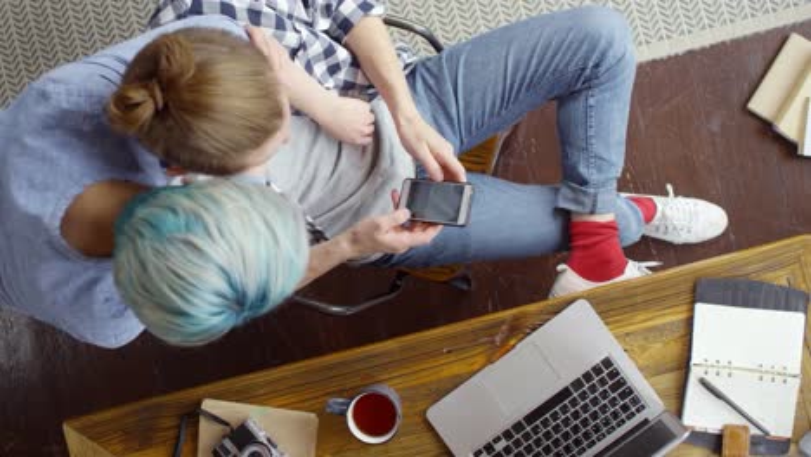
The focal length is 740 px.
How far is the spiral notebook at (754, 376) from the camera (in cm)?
101.8
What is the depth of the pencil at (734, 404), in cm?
101.1
